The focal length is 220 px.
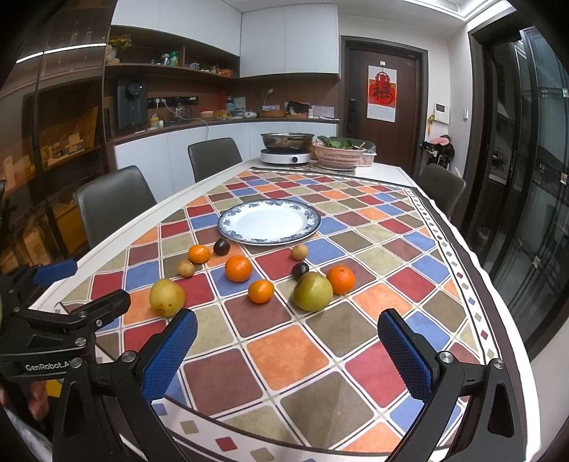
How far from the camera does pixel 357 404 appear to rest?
6.31 inches

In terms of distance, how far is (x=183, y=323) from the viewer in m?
0.09

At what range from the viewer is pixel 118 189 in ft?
2.40

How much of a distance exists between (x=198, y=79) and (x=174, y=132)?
1.03m

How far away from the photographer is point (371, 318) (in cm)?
25.3

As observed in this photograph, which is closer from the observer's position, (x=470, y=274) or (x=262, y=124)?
(x=470, y=274)

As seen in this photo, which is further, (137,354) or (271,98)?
(271,98)

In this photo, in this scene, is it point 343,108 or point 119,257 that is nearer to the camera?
point 119,257

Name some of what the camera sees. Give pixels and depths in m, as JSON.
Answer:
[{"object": "green pear", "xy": [312, 291], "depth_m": 0.245}]

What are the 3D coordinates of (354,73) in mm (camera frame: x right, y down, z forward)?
(747, -1914, 1812)

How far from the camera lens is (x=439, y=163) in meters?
1.69

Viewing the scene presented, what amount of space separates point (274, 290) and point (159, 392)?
8.68 inches

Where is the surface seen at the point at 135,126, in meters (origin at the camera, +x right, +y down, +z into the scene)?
(-1.070, -0.835, 1.097)

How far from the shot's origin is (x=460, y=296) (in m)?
0.27

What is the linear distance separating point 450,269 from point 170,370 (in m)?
0.44

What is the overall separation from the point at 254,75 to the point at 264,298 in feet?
7.54

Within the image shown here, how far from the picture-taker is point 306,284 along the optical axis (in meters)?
0.25

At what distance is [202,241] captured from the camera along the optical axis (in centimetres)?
40.9
